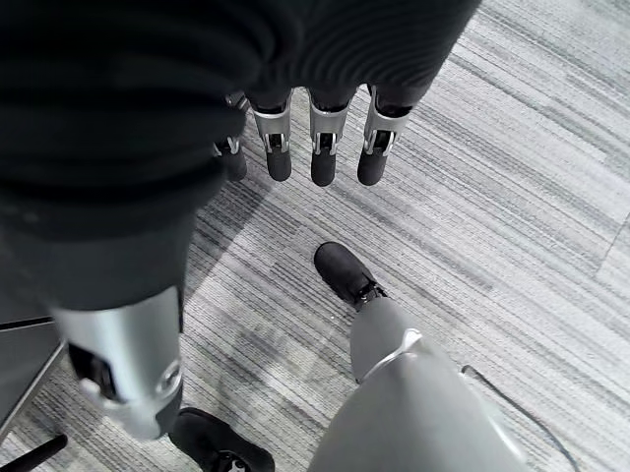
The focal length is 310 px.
- How far from the camera would you say the surface at (435, 147) is? Measure in centimetres. Number only.
= 57.2
- Which is at less depth: the surface at (308, 242) or the surface at (21, 368)?
= surface at (21, 368)
- Are the camera and the surface at (479, 146) separated by more than 70cm? Yes or no?
= no
- quick check: the surface at (180, 215) or the surface at (597, 23) closer to cam?
= surface at (180, 215)
- If you measured straight from the surface at (435, 147) to the surface at (180, 215) with a ruler, what would you get? Measure in centimetres. Number only.
= 60.7
- Depth reading at the surface at (548, 163)? Measure in centimetres. Number only.
= 55.9
- Measure the surface at (308, 242) to the surface at (21, 368), straight line. Measure in centimetres. Number only.
= 40.5
- How far does the surface at (479, 146) sit from the surface at (597, 23)? Measure in centimetres. Number only.
= 35.3
